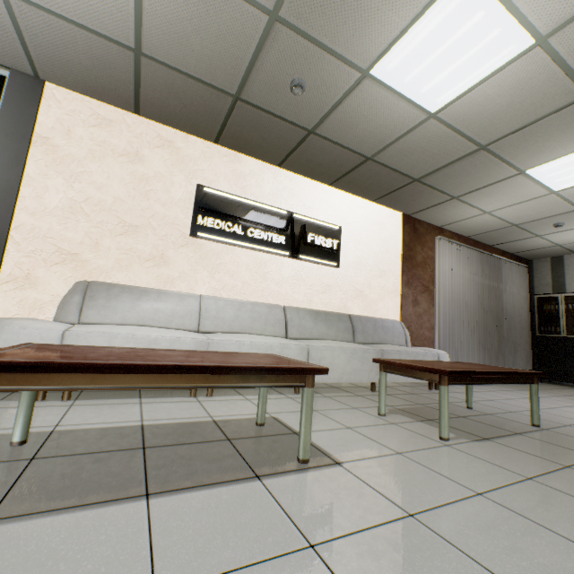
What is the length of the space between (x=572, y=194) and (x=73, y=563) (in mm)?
6866

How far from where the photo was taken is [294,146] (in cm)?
403

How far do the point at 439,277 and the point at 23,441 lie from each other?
21.6 ft

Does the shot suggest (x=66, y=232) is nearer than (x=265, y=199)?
Yes

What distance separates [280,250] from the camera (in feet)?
14.5

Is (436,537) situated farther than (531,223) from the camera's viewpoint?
No

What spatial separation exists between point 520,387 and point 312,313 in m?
4.96

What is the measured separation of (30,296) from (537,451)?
4.78 metres

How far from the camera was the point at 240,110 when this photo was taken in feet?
11.3

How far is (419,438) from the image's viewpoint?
7.27 feet

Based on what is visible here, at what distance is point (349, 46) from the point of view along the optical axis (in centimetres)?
257

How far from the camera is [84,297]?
305 cm

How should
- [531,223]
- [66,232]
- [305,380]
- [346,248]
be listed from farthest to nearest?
[531,223], [346,248], [66,232], [305,380]

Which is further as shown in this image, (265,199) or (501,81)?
(265,199)

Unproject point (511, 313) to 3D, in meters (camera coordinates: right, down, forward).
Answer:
(5.67, 0.67, 7.24)

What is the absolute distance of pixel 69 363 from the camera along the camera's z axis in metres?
1.13

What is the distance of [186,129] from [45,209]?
6.39ft

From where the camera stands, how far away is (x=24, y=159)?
10.1 feet

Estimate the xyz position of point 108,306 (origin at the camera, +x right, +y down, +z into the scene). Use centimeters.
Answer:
(-193, 21, 309)

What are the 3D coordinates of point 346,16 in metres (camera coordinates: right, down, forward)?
(0.49, -2.20, 2.34)

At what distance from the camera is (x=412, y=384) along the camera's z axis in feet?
16.5

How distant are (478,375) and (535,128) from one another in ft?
10.0

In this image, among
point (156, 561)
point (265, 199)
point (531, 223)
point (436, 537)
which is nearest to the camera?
point (156, 561)
